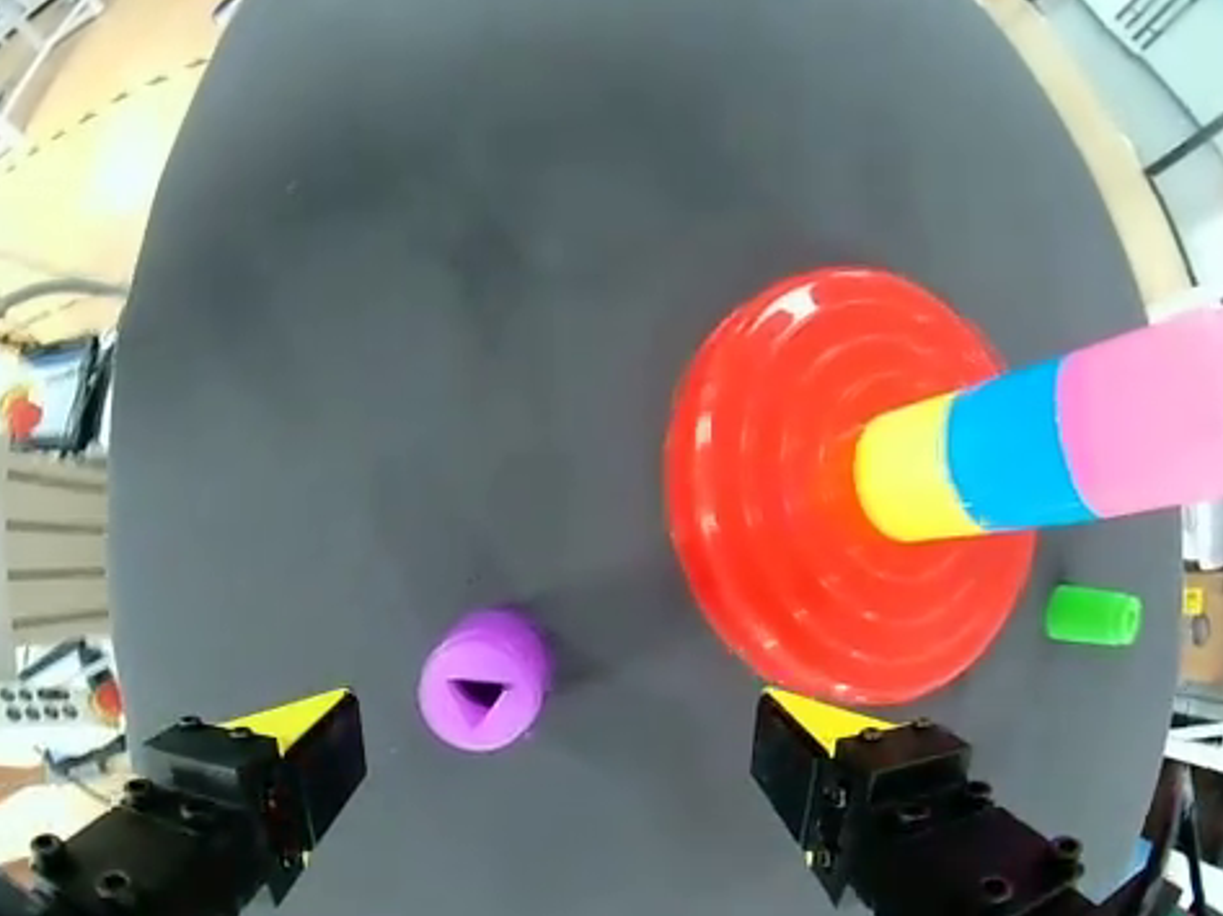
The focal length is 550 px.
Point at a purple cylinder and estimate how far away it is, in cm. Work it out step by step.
Location: (484, 681)
Edge pixels: (444, 640), (530, 726)
Size in the image = sqrt((530 - 444)**2 + (726 - 640)**2) = 122 px
Actual size ~ 3.0 cm
Distance = focal length * actual size / size in the image = 550 * 3.0 / 122 = 13.5 cm
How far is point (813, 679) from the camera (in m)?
0.162
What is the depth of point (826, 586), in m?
0.163
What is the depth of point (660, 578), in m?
0.184
